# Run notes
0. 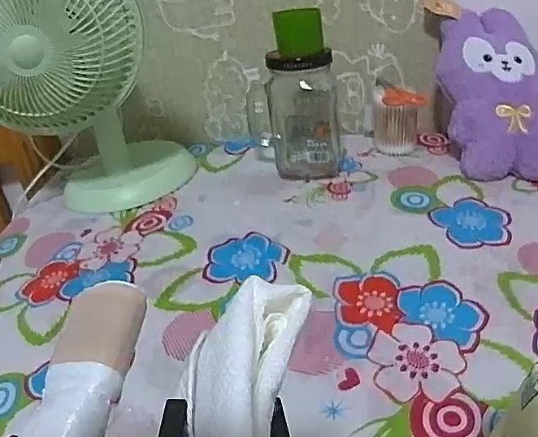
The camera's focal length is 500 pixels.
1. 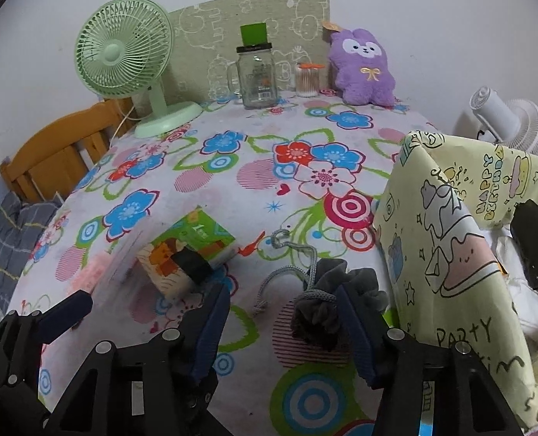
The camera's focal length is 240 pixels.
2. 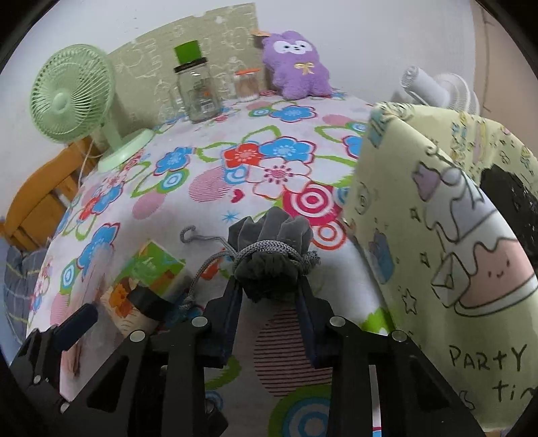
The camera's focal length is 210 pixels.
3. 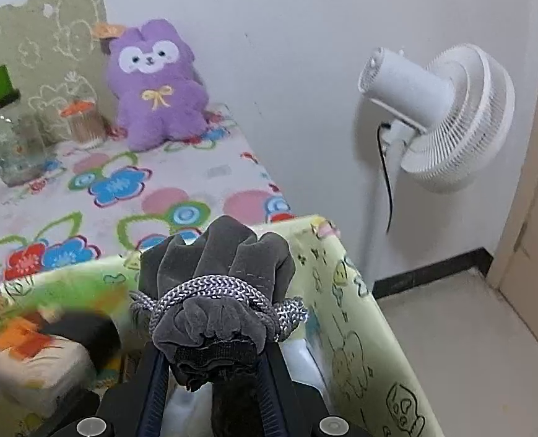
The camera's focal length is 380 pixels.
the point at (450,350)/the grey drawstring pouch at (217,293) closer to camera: grey drawstring pouch at (217,293)
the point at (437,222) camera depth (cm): 105.2
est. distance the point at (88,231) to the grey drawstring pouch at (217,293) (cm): 32.2
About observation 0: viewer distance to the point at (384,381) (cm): 30.4
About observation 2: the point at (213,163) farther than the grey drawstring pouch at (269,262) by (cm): 14.4
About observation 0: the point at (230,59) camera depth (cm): 64.1
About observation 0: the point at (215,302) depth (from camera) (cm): 39.1
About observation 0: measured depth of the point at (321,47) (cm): 50.3
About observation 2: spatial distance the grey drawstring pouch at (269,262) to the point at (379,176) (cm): 6.9
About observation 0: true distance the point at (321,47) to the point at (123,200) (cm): 27.6
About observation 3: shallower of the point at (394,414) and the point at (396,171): point at (394,414)
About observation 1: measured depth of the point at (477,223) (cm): 14.8
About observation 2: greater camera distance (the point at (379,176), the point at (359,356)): point at (379,176)
